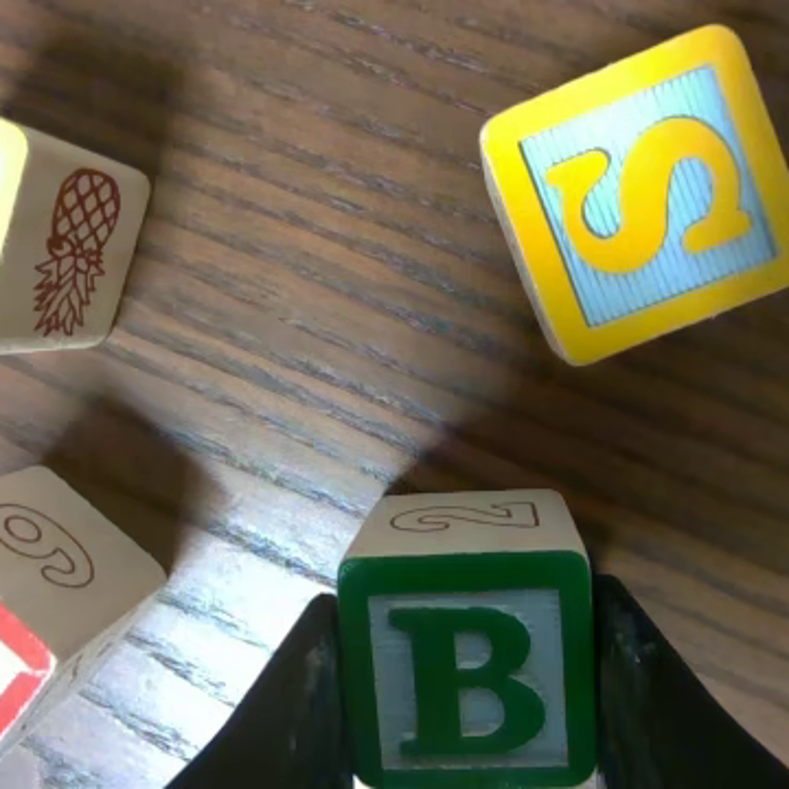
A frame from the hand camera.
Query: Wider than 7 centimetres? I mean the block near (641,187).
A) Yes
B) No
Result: B)
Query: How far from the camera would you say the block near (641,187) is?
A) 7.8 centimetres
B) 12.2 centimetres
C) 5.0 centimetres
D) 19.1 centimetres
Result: A)
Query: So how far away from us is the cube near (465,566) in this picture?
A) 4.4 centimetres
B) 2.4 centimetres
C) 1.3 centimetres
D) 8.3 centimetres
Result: D)
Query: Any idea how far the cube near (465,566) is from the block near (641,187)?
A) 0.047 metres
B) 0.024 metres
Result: A)
